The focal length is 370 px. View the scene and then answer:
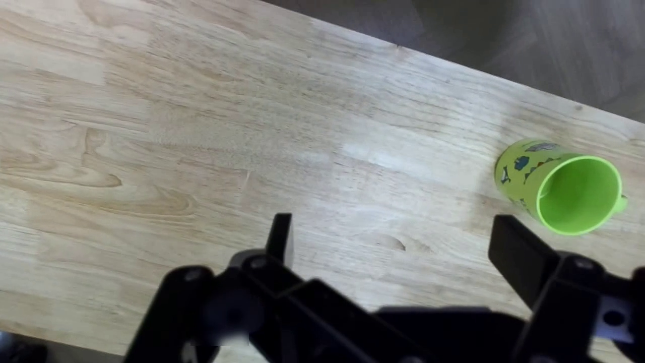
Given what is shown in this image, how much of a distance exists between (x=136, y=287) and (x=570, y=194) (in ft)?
1.858

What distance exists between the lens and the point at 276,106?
0.436 meters

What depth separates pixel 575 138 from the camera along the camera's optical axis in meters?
0.455

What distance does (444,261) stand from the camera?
0.503 meters

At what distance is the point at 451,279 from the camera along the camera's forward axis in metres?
0.512

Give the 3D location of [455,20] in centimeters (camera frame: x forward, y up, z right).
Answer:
(107.8, 47.6, 38.3)

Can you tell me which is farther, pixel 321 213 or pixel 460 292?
pixel 460 292

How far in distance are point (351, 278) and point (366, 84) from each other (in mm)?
257

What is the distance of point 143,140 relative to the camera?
17.55 inches

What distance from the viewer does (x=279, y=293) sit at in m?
0.097

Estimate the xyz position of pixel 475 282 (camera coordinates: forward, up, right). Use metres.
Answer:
(0.514, -0.138, 0.210)

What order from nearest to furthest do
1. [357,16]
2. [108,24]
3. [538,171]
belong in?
[538,171] → [108,24] → [357,16]

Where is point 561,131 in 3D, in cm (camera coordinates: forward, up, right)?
(45.1, 6.4, 28.9)

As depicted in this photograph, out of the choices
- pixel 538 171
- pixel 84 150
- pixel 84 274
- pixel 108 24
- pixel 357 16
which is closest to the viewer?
pixel 538 171

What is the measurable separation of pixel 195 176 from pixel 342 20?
814 mm

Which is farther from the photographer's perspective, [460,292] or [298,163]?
[460,292]

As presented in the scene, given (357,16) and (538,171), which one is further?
(357,16)

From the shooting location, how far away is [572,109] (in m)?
0.444

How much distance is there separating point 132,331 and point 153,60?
377mm

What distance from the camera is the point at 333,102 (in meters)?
0.436

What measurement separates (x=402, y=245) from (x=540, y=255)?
1.229 feet

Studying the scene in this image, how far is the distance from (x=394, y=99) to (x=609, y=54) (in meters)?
1.055

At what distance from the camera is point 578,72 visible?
112.0 cm
